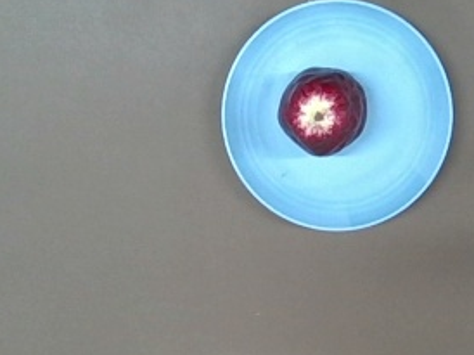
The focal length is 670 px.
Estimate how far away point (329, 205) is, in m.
0.604
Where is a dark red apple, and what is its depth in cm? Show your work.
Location: (320, 115)
Edges: (294, 79), (354, 139)
Size in the image = √((354 − 294)² + (139 − 79)²) = 85 px
Actual size ≈ 6.7 cm
Depth = focal length × actual size / size in the image = 670 × 6.7 / 85 = 52.8 cm
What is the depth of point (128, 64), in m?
0.599
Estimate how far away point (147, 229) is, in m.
0.629
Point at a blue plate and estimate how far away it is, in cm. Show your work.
Location: (358, 187)
Edges: (222, 115), (452, 115)
Size in the image = 452 − 222 = 230 px
Actual size ≈ 19.9 cm
Depth = focal length × actual size / size in the image = 670 × 19.9 / 230 = 58.0 cm
